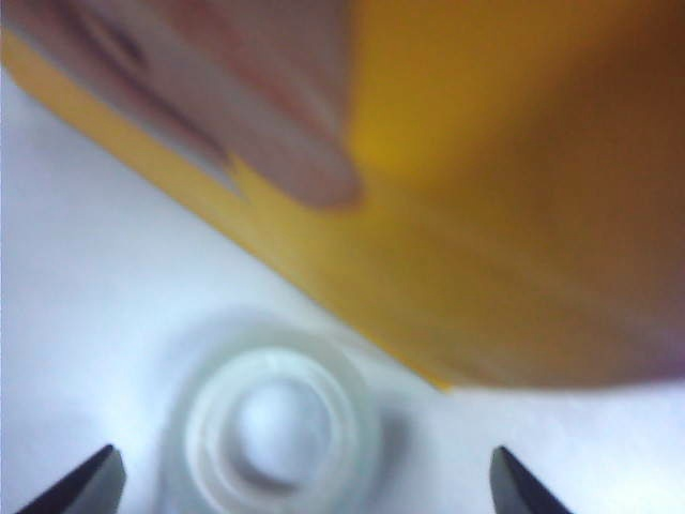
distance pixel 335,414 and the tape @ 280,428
About 0.014 m.

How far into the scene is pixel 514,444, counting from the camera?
About 0.124 m.

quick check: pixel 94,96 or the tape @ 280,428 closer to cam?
Pixel 94,96.

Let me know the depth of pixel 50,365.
About 0.123 m.

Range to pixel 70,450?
About 0.118 m.

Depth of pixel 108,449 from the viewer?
About 0.090 m.

